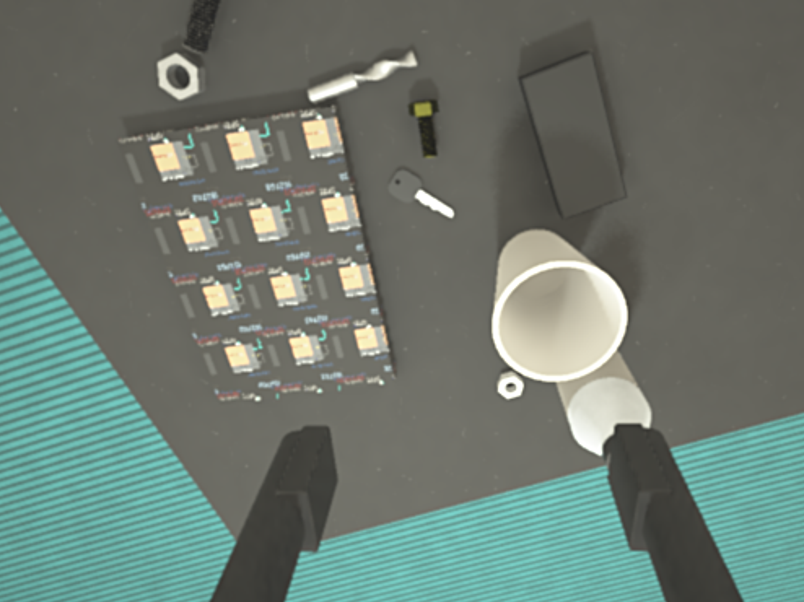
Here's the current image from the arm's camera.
To aim at the drill bit at (355, 80), where should the TCP go, across and up or down?
[A] left 7.9cm / down 7.7cm
[B] right 7.9cm / down 7.7cm
[C] left 7.9cm / up 7.7cm
[D] right 7.9cm / up 7.7cm
Answer:
[C]
To aim at the block at (573, 134), where should the TCP go, across and up or down?
[A] right 7.4cm / up 4.3cm
[B] left 7.4cm / up 4.3cm
[C] right 7.4cm / down 4.3cm
[D] left 7.4cm / down 4.3cm
Answer:
[A]
To aim at the bolt at (425, 124), where should the TCP go, across and up or down?
[A] left 3.1cm / up 4.8cm
[B] left 3.1cm / down 4.8cm
[C] right 3.1cm / down 4.8cm
[D] right 3.1cm / up 4.8cm
Answer:
[A]
Side offset from my fingertips to the nut at (513, 389)?
[A] left 4.3cm
[B] right 4.3cm
Answer:
[B]
